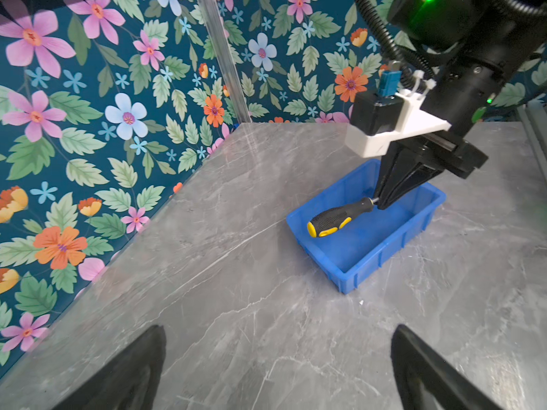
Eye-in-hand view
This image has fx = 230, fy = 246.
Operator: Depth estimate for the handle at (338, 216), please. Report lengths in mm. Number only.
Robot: 258
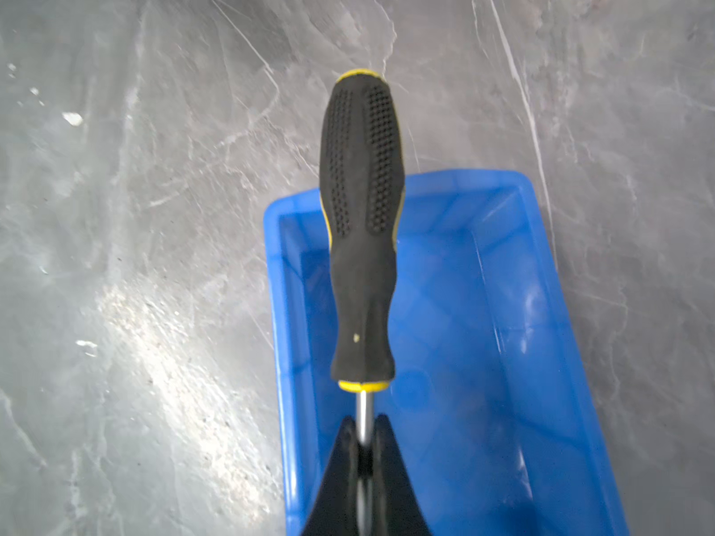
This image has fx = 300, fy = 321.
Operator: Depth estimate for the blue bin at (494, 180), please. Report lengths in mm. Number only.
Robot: 147
